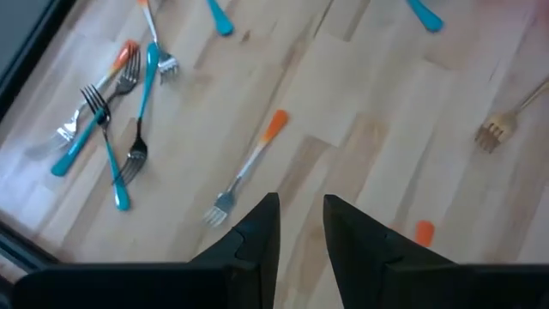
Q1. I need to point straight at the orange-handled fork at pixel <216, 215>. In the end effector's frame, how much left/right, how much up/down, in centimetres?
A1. left: 8 cm and down: 12 cm

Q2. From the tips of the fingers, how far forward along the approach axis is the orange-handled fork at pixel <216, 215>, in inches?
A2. 8 in

